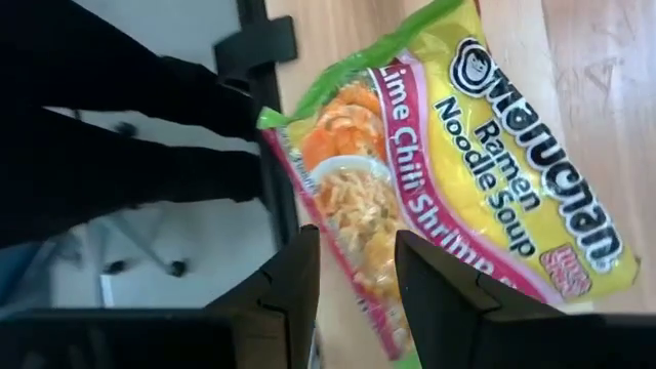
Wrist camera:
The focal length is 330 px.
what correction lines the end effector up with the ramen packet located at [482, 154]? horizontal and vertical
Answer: For a straight-on approach to the ramen packet located at [482, 154], shift the end effector 0.048 metres to the right and 0.023 metres up.
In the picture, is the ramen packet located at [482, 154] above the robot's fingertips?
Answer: Yes.
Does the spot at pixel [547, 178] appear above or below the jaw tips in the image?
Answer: In the image, the spot at pixel [547, 178] is above the jaw tips.
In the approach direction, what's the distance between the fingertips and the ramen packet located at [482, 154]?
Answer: Measured along the approach axis, the fingertips are short of the ramen packet located at [482, 154] by 0.028 metres.
